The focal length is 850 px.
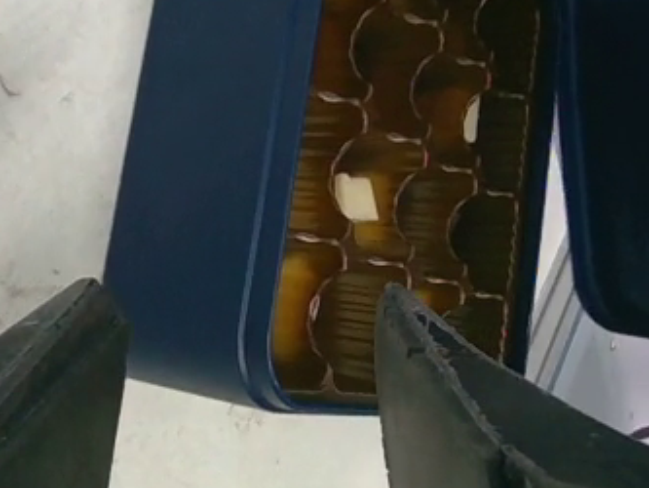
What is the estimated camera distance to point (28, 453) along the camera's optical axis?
93 millimetres

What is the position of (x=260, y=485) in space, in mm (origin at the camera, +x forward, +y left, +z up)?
(309, 24, -87)

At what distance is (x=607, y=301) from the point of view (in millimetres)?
354

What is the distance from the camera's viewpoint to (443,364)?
4.04 inches

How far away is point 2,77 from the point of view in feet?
0.676

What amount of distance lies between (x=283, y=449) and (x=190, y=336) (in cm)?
11.7

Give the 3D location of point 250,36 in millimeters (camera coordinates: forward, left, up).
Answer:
(223, 20, 56)

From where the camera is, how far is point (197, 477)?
0.280 meters

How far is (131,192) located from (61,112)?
0.100 ft

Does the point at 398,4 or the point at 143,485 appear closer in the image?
the point at 143,485

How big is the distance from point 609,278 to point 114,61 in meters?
0.221

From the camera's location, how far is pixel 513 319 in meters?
0.360

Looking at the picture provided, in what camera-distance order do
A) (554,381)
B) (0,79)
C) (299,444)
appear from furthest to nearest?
1. (554,381)
2. (299,444)
3. (0,79)

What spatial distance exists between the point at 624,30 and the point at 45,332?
0.971 ft

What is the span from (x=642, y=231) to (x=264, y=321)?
0.192 m

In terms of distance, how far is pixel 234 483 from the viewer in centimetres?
29.7

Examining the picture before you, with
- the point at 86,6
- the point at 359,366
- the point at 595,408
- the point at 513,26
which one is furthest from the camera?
the point at 595,408

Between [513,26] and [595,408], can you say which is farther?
[595,408]

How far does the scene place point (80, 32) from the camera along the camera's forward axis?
0.741 feet

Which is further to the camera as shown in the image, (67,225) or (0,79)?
(67,225)

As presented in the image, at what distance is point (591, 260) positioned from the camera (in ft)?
1.174

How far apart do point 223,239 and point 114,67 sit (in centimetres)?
6.4

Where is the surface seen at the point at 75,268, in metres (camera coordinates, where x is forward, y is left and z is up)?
(0.231, 0.070, -0.007)
